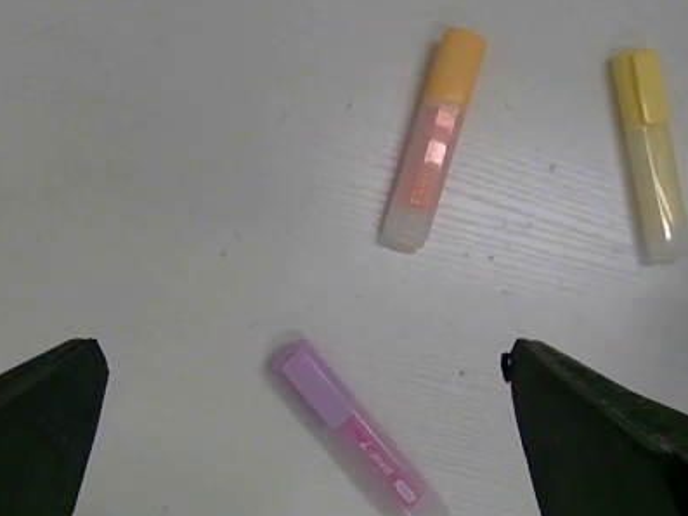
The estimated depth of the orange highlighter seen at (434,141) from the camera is 35 cm.
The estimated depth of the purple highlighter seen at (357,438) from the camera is 33 cm.
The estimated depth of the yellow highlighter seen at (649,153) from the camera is 37 cm.
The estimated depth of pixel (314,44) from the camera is 36 cm.
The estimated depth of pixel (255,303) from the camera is 34 cm.
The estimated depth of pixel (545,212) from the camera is 37 cm.
